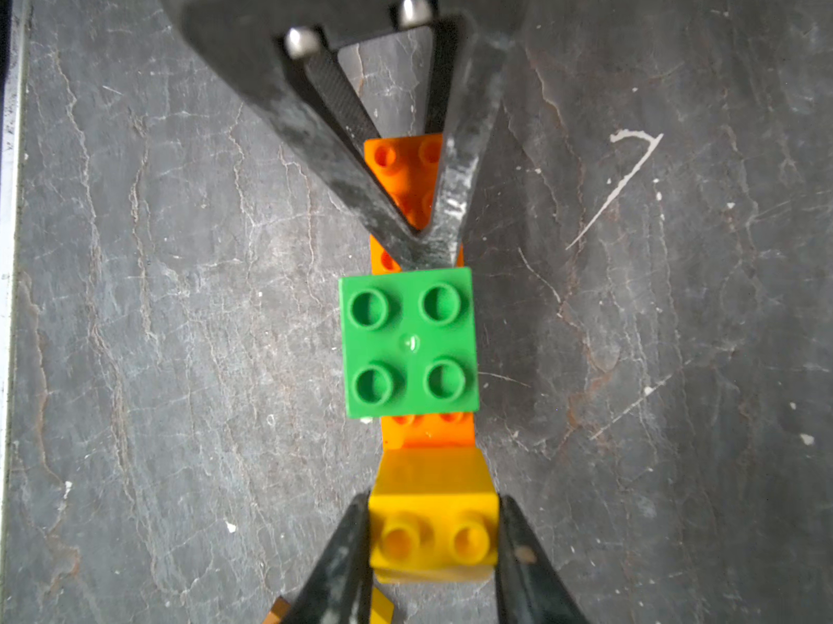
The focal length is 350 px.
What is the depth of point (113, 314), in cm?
18.4
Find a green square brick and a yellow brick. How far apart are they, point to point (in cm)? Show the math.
Green square brick: pixel (411, 370), depth: about 8.2 cm
Yellow brick: pixel (432, 503), depth: about 8.0 cm
Offset across the image: about 2.8 cm
Depth offset = 8.2 - 8.0 = 0.2 cm
Total distance = sqrt(offset across the image^2 + depth offset^2) = sqrt(2.8^2 + 0.2^2) = 2.8 cm
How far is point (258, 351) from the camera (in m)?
0.181
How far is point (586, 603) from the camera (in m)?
0.174
